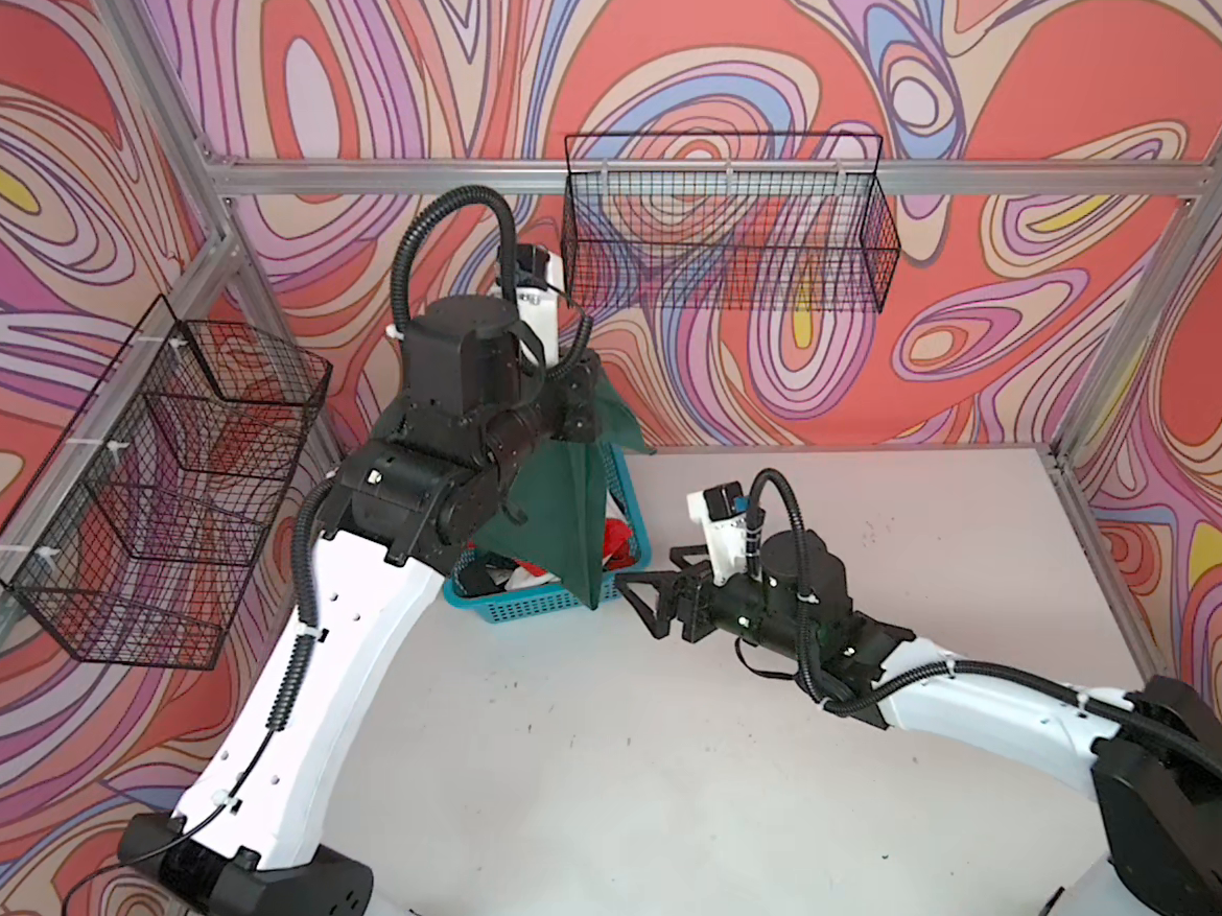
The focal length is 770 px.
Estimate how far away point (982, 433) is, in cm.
129.1
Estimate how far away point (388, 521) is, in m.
0.44
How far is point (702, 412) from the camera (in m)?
1.24
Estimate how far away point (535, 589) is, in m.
0.95
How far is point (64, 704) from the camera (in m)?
0.72
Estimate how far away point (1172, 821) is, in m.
0.45
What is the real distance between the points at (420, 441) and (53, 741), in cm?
52.2
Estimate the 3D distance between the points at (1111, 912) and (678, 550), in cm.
48.5
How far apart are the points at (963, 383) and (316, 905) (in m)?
1.10
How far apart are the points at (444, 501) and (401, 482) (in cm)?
2.7
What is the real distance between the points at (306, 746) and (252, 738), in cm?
3.1
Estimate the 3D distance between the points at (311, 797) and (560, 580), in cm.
52.4
